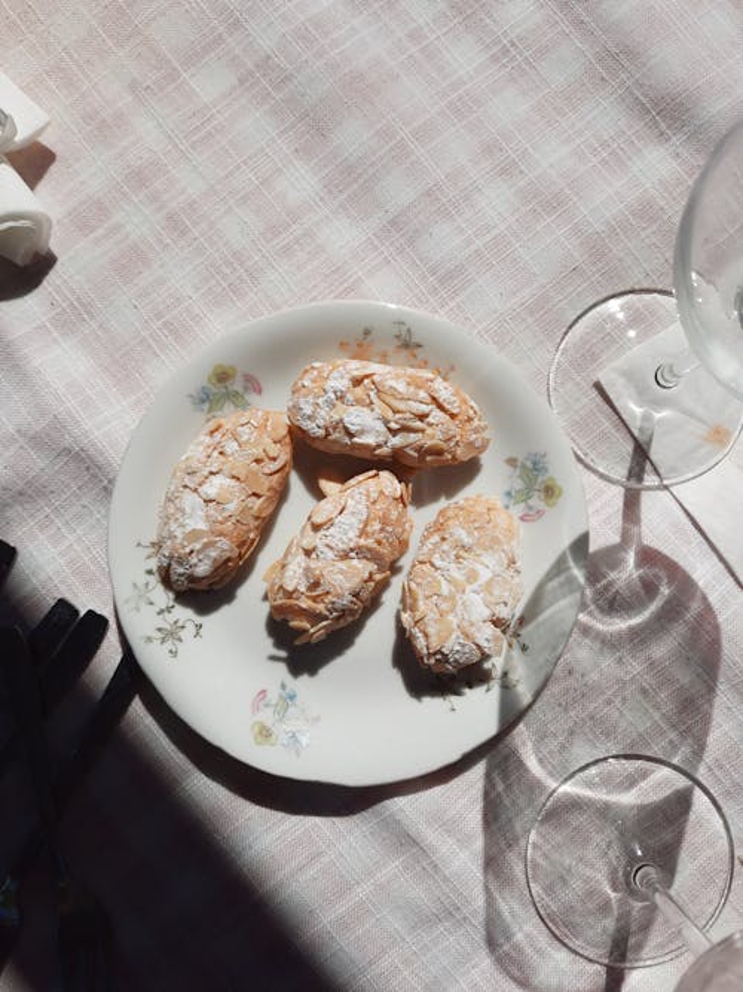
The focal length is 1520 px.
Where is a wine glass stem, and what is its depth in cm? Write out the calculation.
Location: (672, 909)
Opposite edges: (639, 869), (705, 949)
Size in pixels = sqrt((705 - 639)^2 + (949 - 869)^2) = 104 px
Actual size: about 4.0 cm
Distance = focal length * actual size / size in pixels = 1520 * 4.0 / 104 = 58.5 cm
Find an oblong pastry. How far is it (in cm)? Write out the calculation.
Location: (385, 414)
Opposite edges: (290, 396), (486, 433)
Size in pixels = sqrt((486 - 290)^2 + (433 - 396)^2) = 199 px
Actual size: about 7.4 cm
Distance = focal length * actual size / size in pixels = 1520 * 7.4 / 199 = 56.5 cm
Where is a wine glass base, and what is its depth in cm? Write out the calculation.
Location: (615, 851)
Opposite edges: (565, 943), (688, 775)
Size in pixels = sqrt((688 - 565)^2 + (943 - 775)^2) = 208 px
Actual size: about 8.1 cm
Distance = focal length * actual size / size in pixels = 1520 * 8.1 / 208 = 59.2 cm
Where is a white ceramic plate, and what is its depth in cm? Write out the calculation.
Location: (358, 662)
Opposite edges: (265, 769), (439, 319)
Size in pixels = sqrt((439 - 265)^2 + (769 - 319)^2) = 482 px
Actual size: about 18.5 cm
Distance = focal length * actual size / size in pixels = 1520 * 18.5 / 482 = 58.3 cm
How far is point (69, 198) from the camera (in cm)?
60.4
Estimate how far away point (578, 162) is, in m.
0.60
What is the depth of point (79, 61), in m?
0.60
